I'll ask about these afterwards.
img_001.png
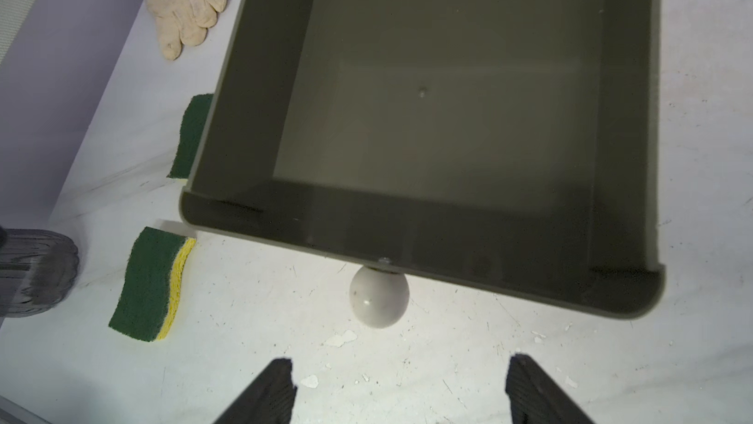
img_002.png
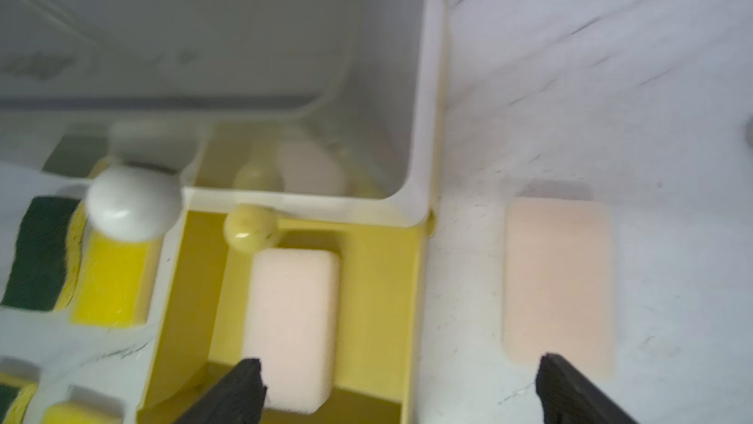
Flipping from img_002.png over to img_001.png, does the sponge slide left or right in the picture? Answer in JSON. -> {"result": "left"}
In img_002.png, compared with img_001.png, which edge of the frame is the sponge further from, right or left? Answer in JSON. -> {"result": "left"}
